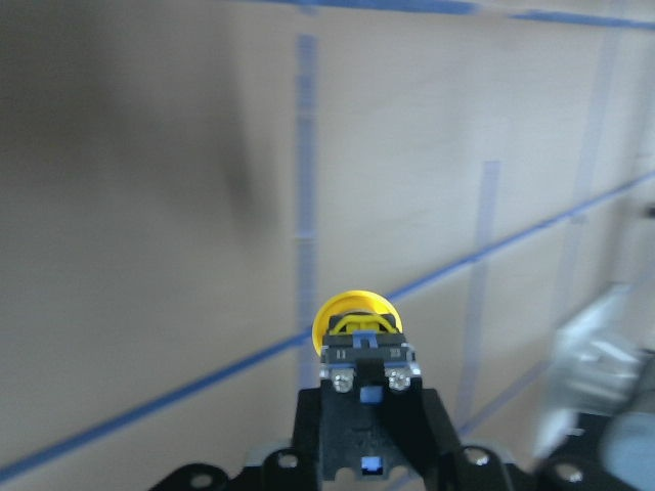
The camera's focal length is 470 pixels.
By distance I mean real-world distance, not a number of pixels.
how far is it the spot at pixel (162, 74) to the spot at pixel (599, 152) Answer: 73.5 centimeters.
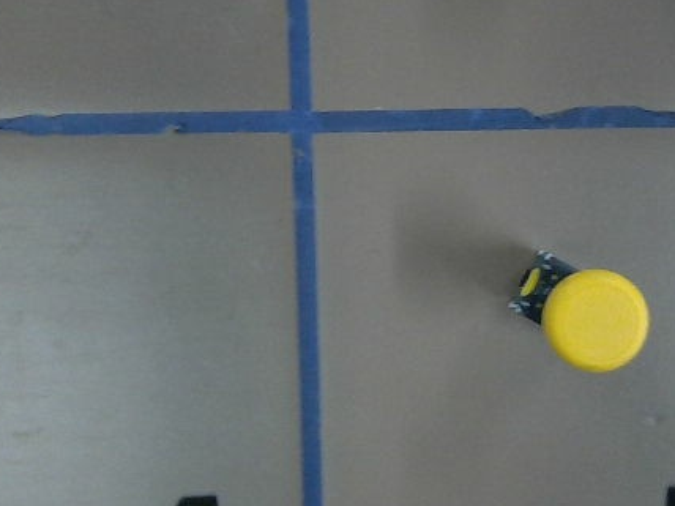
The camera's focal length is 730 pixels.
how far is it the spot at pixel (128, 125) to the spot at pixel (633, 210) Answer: 23.7 centimeters.
